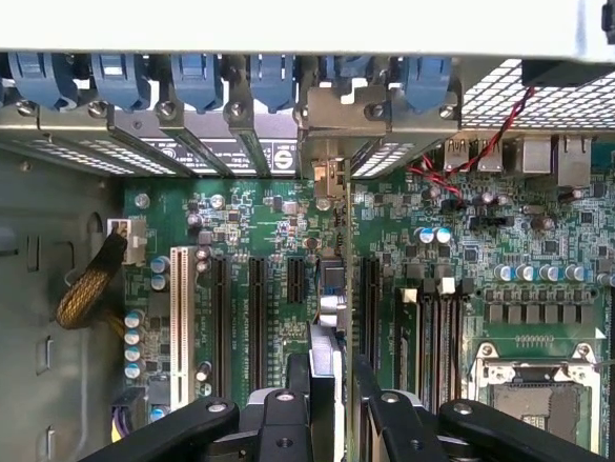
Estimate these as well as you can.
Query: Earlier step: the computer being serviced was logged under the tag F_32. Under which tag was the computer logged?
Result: The computer was logged under the tag F_32.
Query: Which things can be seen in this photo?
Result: There is a green circuit board, expansion slots, blue clips, cables, a processor socket and a black gripper.
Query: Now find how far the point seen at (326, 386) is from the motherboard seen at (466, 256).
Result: 14.2 centimetres
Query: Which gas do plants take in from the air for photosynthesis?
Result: Plants take in carbon dioxide for photosynthesis.
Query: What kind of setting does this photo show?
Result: It shows the inside of an open metal computer case.
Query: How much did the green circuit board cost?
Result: The photo can't tell us what the circuit board cost.
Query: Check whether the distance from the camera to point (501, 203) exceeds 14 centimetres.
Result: yes
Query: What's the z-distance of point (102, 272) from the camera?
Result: 16.5 centimetres
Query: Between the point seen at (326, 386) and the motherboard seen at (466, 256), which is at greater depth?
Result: the motherboard
